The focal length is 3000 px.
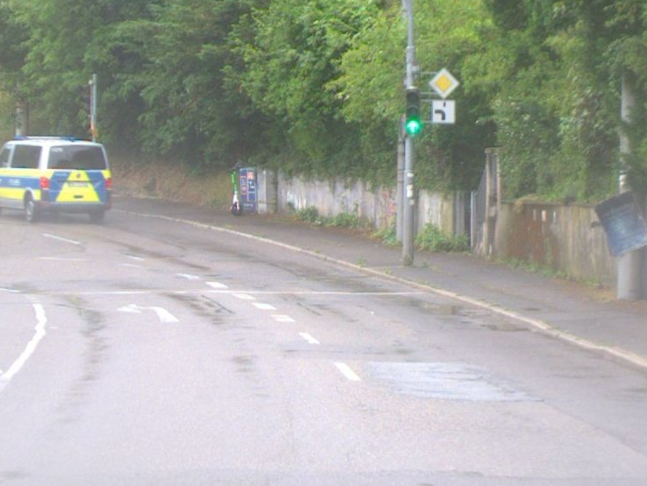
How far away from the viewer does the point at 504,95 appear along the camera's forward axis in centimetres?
5780

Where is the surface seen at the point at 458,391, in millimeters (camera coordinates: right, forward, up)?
(1185, 26215, -1291)

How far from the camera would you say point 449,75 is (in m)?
57.4

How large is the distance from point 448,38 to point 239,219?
1240 cm

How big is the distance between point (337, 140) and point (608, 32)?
2624 cm

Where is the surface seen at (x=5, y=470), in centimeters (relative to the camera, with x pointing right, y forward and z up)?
(-196, 1841, -139)

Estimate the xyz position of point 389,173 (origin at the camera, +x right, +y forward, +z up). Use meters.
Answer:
(1.45, 66.10, 1.52)

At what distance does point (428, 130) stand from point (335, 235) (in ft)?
28.8

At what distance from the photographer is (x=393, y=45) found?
2430 inches

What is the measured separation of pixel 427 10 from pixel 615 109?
598 inches

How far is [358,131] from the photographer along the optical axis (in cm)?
6739

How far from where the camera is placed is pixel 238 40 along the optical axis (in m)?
70.3

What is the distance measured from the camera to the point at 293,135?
73.0 m

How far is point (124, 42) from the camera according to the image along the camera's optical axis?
262 feet

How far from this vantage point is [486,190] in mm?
58515

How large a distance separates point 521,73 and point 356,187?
14.7 m

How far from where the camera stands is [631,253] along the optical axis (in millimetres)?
46909
